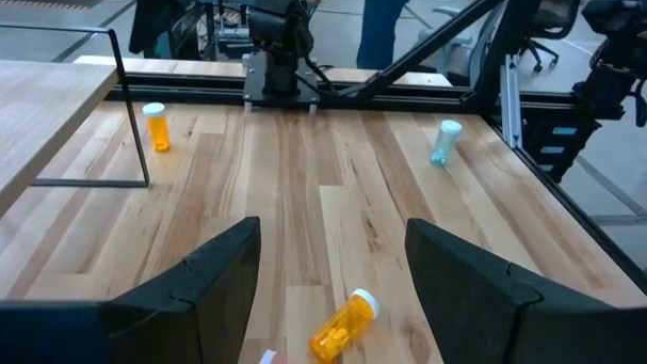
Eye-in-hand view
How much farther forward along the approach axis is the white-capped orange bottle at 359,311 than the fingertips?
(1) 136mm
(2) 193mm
(1) 136mm

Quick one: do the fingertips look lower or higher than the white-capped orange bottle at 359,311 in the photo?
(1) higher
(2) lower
(1) higher

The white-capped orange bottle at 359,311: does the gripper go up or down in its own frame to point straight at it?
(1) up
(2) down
(2) down

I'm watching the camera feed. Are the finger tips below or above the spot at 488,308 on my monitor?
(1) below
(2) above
(2) above

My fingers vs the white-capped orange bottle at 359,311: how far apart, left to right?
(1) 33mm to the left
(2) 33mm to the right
(2) 33mm to the right

